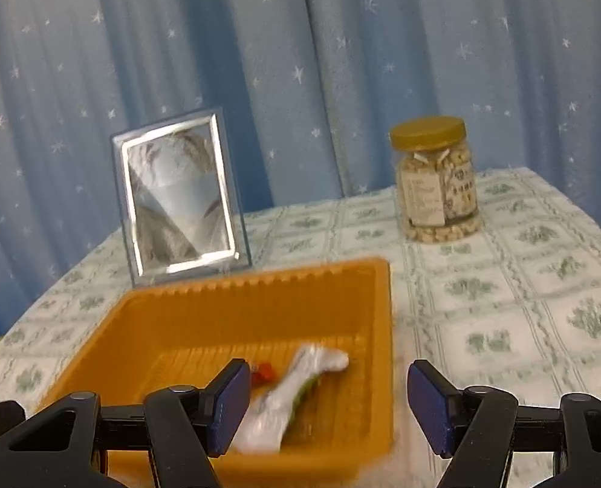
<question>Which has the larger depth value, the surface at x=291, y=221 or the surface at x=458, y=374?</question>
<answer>the surface at x=291, y=221</answer>
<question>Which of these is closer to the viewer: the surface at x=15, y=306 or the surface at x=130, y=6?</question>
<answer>the surface at x=130, y=6</answer>
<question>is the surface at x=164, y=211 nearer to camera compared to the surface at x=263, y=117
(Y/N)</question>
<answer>Y</answer>
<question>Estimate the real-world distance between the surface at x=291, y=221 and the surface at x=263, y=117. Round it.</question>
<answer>0.19 m</answer>
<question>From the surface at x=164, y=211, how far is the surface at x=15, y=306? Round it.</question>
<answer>0.84 m</answer>
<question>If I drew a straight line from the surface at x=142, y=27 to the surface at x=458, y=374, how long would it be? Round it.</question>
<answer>0.78 m</answer>
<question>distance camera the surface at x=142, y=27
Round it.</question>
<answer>0.74 m</answer>
